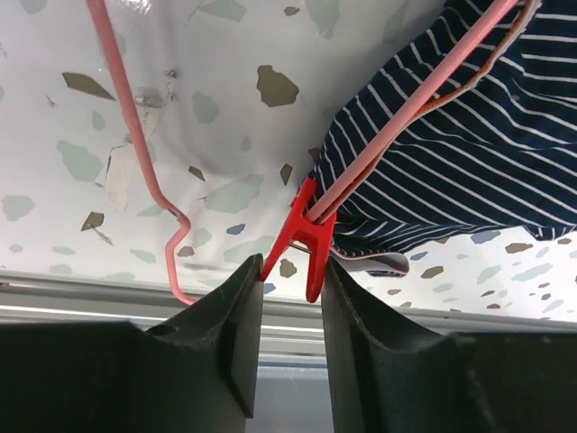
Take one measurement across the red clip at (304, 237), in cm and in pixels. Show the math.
True size ≈ 1.9 cm
Opposite edges: (282, 227), (330, 249)
Apparent size = √((330 - 282)² + (249 - 227)²) = 53 px
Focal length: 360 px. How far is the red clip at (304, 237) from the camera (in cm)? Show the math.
Distance from the camera = focal length · true size / apparent size = 360 · 1.9 / 53 = 12.9 cm
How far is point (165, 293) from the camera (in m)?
0.239
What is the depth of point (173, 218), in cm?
18.8
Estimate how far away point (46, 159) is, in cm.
15.6
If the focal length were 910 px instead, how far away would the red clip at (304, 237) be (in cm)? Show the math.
Distance from the camera = focal length · true size / apparent size = 910 · 1.9 / 53 = 32.6 cm
